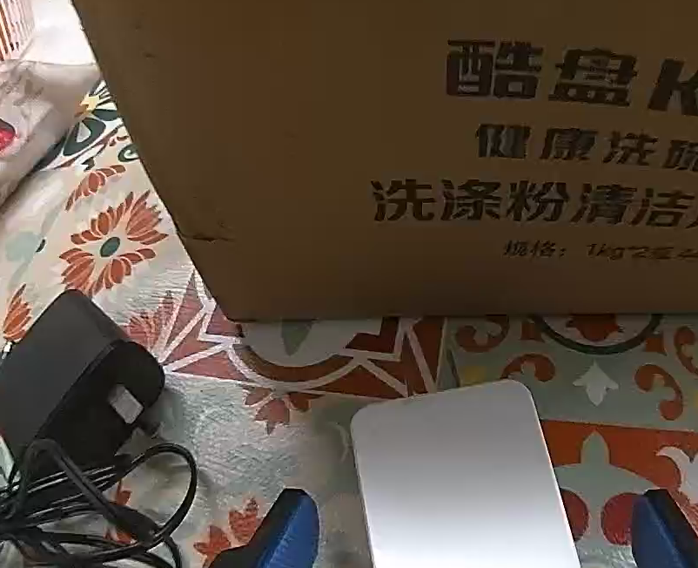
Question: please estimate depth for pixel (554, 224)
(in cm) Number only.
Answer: 11.9

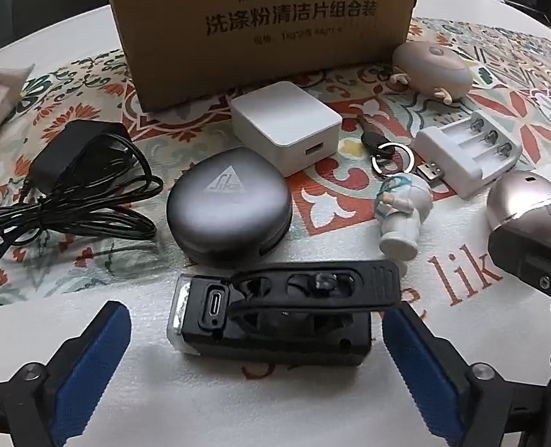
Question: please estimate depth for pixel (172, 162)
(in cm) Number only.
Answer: 18.0

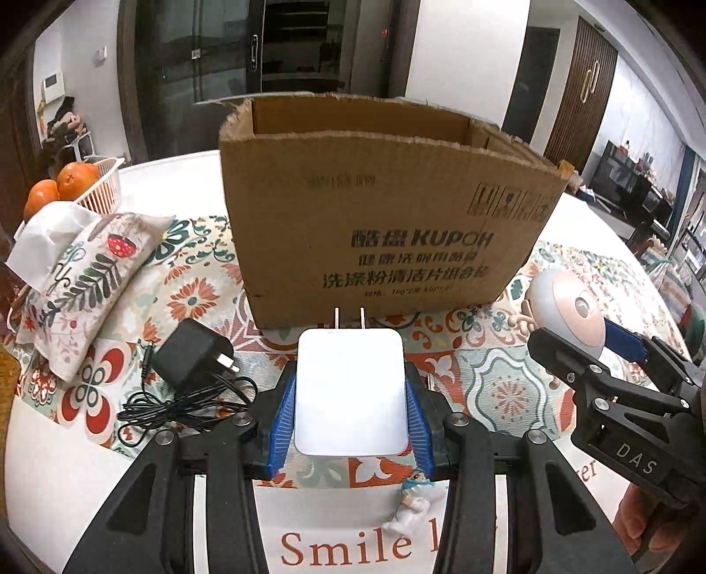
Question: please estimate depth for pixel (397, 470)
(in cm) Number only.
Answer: 14.9

